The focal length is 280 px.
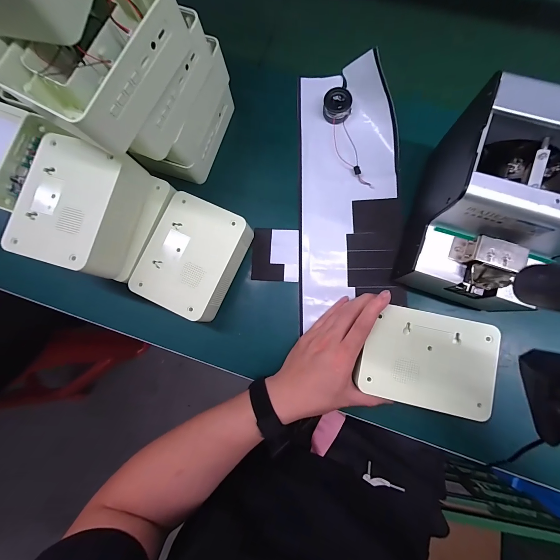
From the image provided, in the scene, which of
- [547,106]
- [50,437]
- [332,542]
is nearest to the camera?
[547,106]

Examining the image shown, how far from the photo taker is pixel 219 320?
380 mm

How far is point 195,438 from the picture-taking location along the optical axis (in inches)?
12.30

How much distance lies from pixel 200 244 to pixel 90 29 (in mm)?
209

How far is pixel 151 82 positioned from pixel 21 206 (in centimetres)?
19.6

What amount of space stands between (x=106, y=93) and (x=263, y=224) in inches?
11.18

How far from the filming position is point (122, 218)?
0.319m

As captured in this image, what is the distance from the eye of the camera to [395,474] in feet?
1.326

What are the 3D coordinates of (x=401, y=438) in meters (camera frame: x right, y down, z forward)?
(0.185, 0.241, 0.421)

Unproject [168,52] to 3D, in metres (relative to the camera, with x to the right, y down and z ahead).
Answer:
(-0.101, -0.206, 0.250)

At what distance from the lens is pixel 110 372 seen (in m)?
1.028

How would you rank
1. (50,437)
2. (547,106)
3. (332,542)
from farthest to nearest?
(50,437) > (332,542) > (547,106)

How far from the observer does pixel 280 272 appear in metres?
0.381

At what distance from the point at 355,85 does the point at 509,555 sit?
123.2cm

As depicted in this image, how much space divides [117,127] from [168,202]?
113 millimetres

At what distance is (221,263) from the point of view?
33.0cm

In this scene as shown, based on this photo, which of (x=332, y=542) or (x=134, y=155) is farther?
(x=332, y=542)

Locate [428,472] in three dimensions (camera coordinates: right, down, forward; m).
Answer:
(0.222, 0.288, 0.412)

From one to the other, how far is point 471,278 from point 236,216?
0.879 feet

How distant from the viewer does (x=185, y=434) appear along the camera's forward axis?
1.044ft

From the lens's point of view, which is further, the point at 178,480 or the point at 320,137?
the point at 320,137

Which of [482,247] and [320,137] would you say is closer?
[482,247]

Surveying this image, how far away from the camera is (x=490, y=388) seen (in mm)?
292
